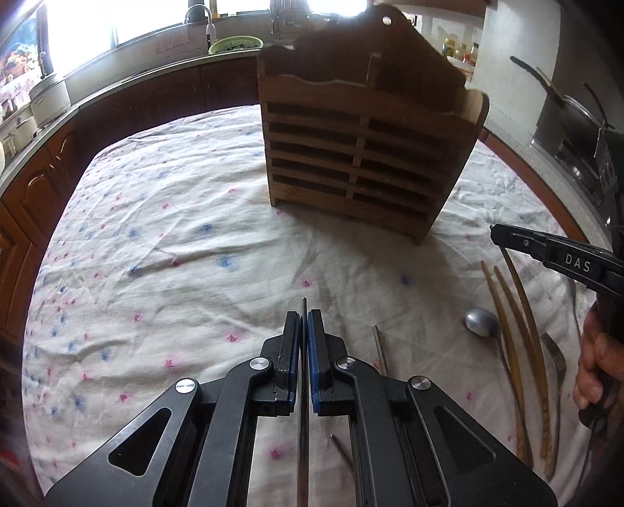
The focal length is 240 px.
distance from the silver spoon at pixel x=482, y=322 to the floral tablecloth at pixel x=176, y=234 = 261 mm.
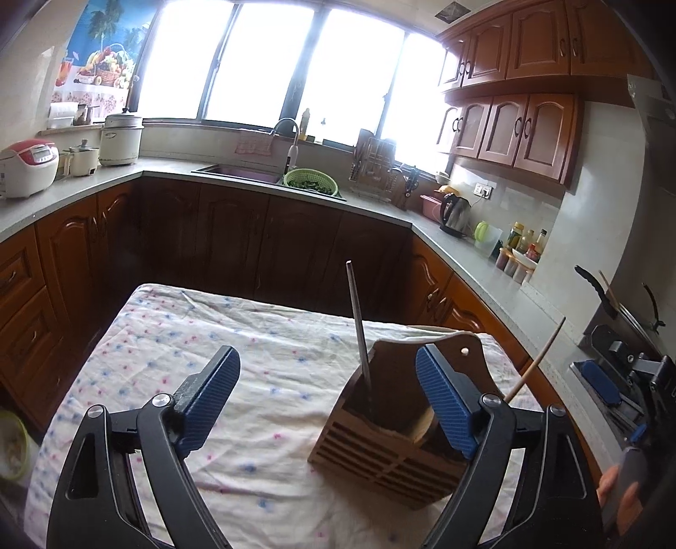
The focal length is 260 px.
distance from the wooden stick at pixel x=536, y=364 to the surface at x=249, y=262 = 1289 mm.
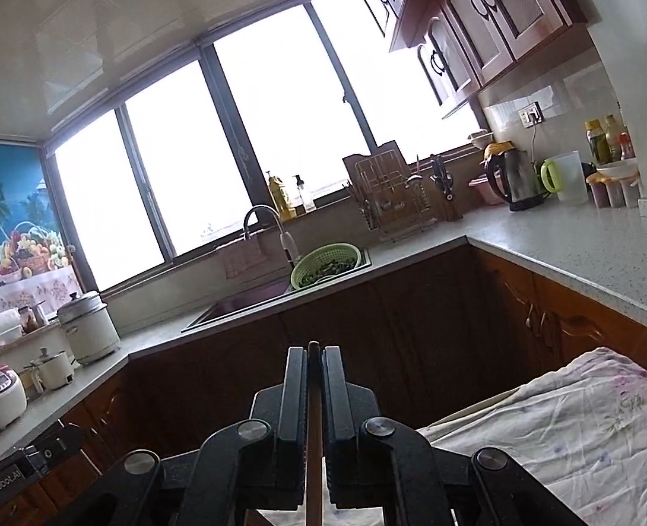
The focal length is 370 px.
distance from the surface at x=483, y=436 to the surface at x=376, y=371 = 956 mm.
